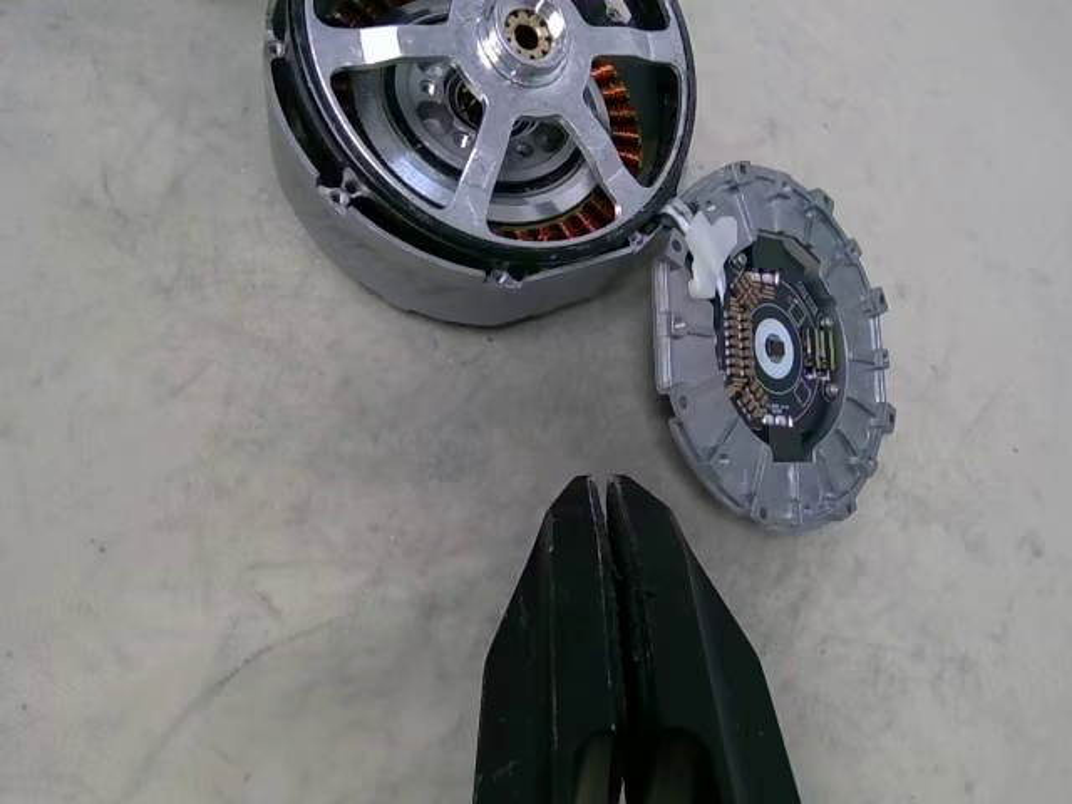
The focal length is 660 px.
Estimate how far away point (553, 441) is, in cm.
14.0
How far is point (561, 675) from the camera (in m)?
0.062
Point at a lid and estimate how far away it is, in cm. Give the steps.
Pixel: (773, 360)
Edges: (755, 166), (787, 527)
Apparent span = √((787 - 755)² + (527 - 166)²) = 362 px
Real span ≈ 8.4 cm
Distance = focal length × real span / apparent span = 660 × 8.4 / 362 = 15.3 cm
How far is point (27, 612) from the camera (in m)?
0.098
